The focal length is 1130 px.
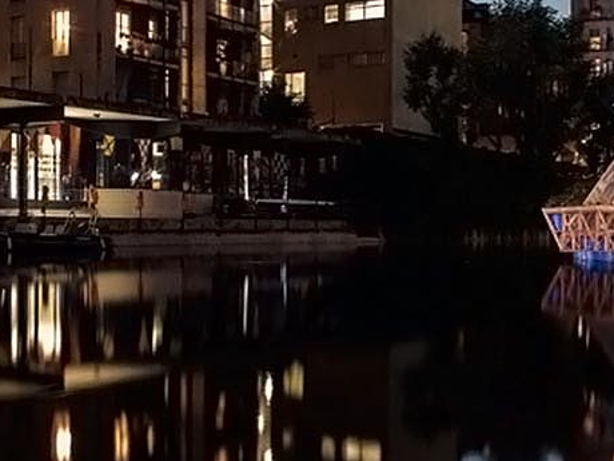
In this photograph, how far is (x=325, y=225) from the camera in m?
54.6

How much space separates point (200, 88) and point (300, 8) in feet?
47.2

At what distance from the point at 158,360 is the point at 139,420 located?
440cm

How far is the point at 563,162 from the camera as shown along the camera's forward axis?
2718 inches

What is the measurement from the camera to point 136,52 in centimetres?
5601

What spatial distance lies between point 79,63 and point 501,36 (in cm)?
2293

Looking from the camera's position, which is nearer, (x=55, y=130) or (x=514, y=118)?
(x=55, y=130)

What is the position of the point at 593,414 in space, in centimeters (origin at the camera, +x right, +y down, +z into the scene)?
(329, 212, 1280)

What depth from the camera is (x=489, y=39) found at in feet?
208

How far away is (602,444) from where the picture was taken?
1126cm

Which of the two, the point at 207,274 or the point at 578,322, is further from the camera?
the point at 207,274

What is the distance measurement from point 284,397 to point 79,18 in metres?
44.2

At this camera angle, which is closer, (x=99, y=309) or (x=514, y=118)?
(x=99, y=309)

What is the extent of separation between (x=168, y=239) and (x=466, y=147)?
73.5ft

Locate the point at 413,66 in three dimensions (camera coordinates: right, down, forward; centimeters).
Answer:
(607, -938, 6455)

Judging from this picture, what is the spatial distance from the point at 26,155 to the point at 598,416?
4053cm

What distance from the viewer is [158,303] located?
81.2 ft

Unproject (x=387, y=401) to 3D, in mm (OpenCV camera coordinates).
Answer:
(965, 2040, 13422)

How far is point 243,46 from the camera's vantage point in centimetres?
6492

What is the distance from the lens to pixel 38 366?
15567 mm

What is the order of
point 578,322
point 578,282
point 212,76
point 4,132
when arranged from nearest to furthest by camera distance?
point 578,322
point 578,282
point 4,132
point 212,76

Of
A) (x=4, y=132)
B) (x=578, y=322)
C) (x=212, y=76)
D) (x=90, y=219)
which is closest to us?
(x=578, y=322)

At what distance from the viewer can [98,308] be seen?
926 inches
